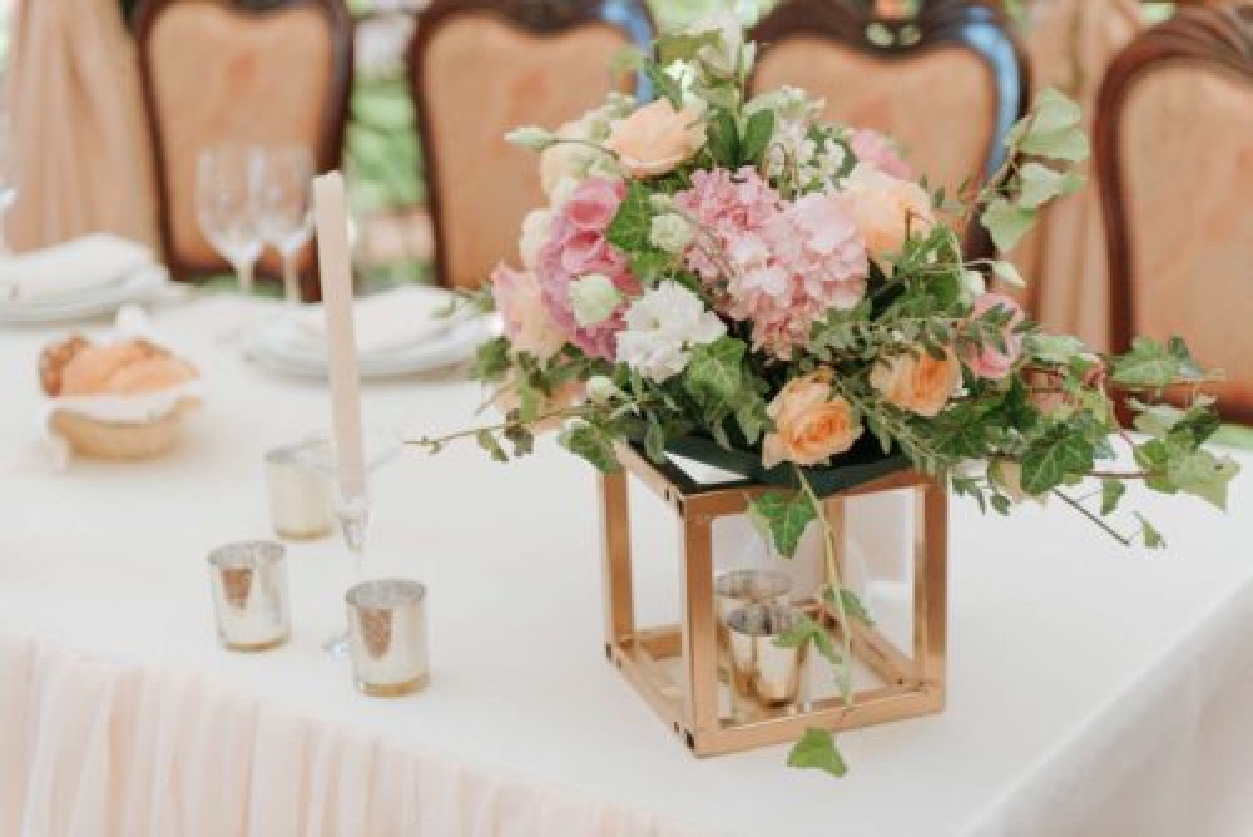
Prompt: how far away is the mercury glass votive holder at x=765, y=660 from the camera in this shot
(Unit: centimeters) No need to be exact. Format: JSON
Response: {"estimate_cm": 181}

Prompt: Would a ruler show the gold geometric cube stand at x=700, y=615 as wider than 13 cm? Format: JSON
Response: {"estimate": true}

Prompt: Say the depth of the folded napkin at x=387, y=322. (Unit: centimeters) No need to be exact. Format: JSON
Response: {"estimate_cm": 261}

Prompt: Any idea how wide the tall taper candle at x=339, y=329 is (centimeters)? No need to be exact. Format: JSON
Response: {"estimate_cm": 2}

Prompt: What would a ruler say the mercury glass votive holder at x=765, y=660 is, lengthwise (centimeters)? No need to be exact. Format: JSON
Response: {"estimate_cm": 7}

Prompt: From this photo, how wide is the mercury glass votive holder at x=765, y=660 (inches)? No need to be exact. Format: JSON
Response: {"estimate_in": 2}

